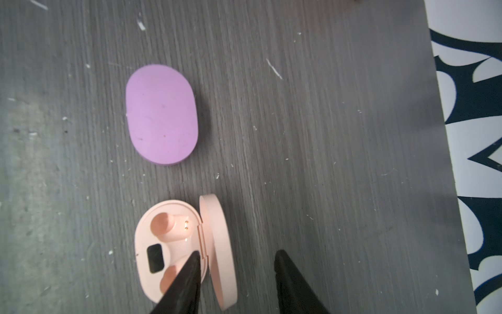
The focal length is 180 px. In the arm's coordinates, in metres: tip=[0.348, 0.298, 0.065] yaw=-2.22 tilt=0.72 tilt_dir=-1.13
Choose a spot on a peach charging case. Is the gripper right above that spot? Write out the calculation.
Peach charging case: pixel (171, 226)
Where the gripper would land: (238, 258)
Error right in the image ≈ -0.033 m
Error up in the image ≈ 0.012 m
Image right, in the arm's axes = (cos(yaw), sin(yaw)) = (cos(-2.22), sin(-2.22)) = (-0.605, -0.797)
Image up, in the arm's axes = (-sin(yaw), cos(yaw)) = (0.797, -0.605)
Move = error right × image right + error up × image up = -0.033 × (-0.605, -0.797) + 0.012 × (0.797, -0.605) = (0.030, 0.019) m
Target = tip + move = (0.348, 0.298) + (0.030, 0.019) = (0.378, 0.317) m
Length of the move = √(0.030² + 0.019²) = 0.036 m
Lined up (within 0.02 m)? 0.036 ≥ 0.02, so no
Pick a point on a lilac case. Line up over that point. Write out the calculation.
Lilac case: pixel (161, 110)
Where the gripper would land: (238, 258)
Error right in the image ≈ -0.043 m
Error up in the image ≈ 0.080 m
Image right, in the arm's axes = (cos(yaw), sin(yaw)) = (cos(-2.22), sin(-2.22)) = (-0.605, -0.797)
Image up, in the arm's axes = (-sin(yaw), cos(yaw)) = (0.797, -0.605)
Move = error right × image right + error up × image up = -0.043 × (-0.605, -0.797) + 0.080 × (0.797, -0.605) = (0.090, -0.014) m
Target = tip + move = (0.348, 0.298) + (0.090, -0.014) = (0.438, 0.284) m
Length of the move = √(0.090² + (-0.014)²) = 0.091 m
Already lined up (within 0.02 m)? 0.091 ≥ 0.02, so no
